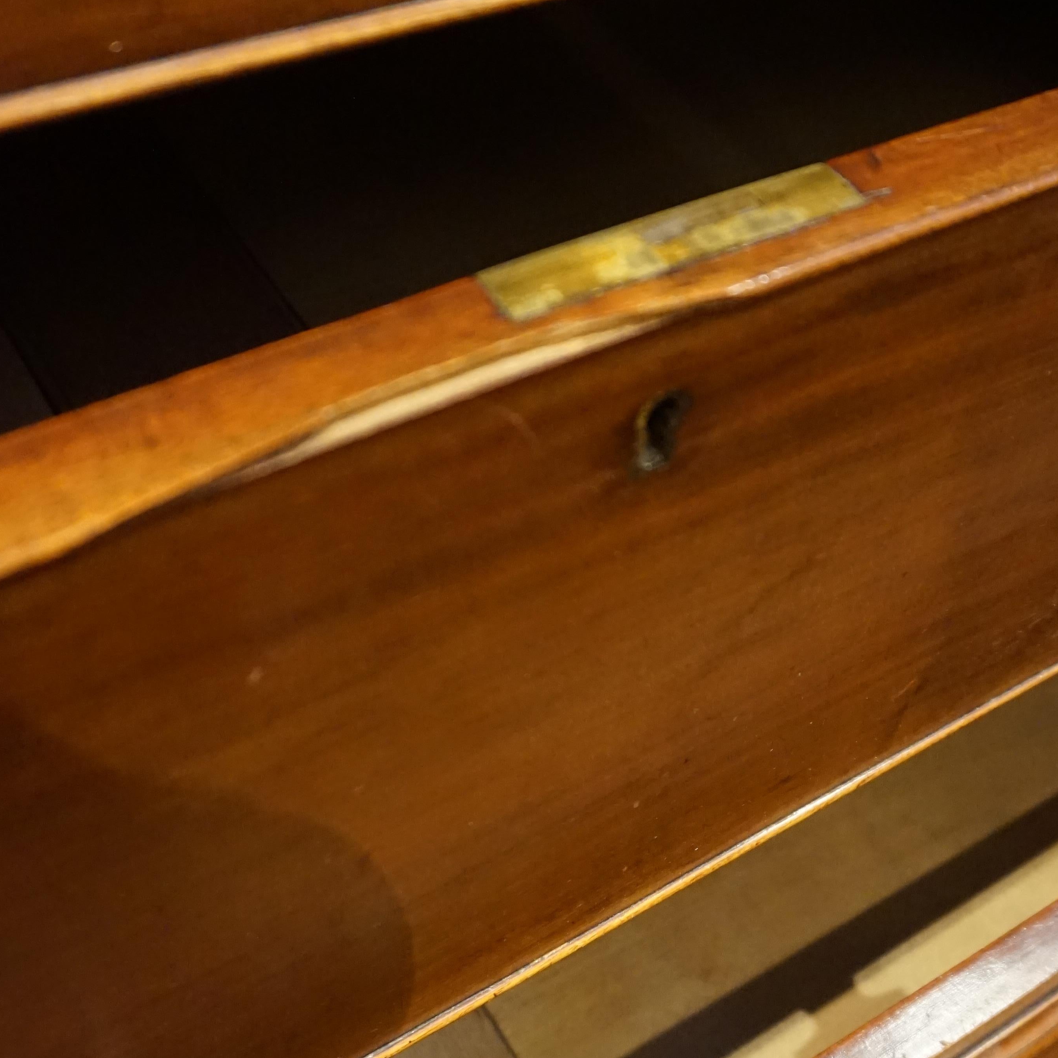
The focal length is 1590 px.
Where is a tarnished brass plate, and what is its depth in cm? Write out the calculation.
Location: (669, 240)
Opposite edges: (490, 295), (852, 184)
Size in pixels = √((852 − 490)² + (295 − 184)²) = 379 px
Real size ≈ 6.2 cm
Depth = focal length × real size ÷ size in pixels = 1590 × 6.2 ÷ 379 = 26.0 cm
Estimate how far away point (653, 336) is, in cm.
24.8
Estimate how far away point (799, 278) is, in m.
0.258
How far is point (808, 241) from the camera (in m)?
0.262
